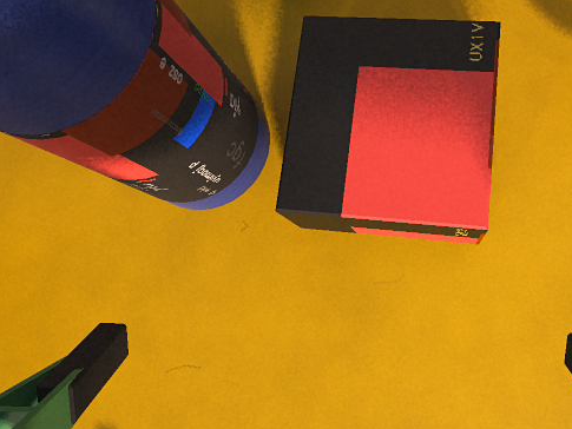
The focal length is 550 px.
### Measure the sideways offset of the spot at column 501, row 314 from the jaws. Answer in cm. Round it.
5 centimeters right

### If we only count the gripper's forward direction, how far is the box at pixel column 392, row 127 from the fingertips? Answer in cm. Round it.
5 centimeters

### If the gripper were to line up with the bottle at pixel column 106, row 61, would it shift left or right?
Left

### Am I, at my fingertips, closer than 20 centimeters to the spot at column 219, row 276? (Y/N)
Y

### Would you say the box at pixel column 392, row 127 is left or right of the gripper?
Right

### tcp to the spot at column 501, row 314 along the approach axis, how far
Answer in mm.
49 millimeters

